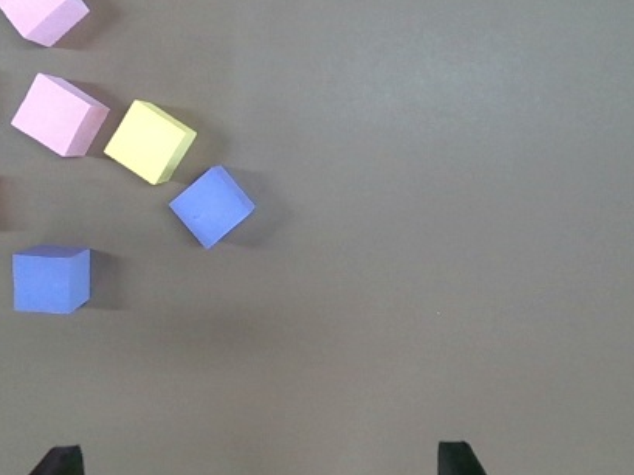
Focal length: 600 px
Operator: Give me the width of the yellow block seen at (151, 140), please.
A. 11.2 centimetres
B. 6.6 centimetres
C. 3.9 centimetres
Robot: B. 6.6 centimetres
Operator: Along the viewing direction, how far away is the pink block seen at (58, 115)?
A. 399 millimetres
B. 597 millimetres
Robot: B. 597 millimetres
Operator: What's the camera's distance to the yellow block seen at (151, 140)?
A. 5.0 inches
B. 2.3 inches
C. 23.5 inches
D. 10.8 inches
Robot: C. 23.5 inches
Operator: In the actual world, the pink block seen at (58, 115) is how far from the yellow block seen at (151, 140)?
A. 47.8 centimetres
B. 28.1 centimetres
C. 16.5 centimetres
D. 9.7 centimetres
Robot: D. 9.7 centimetres
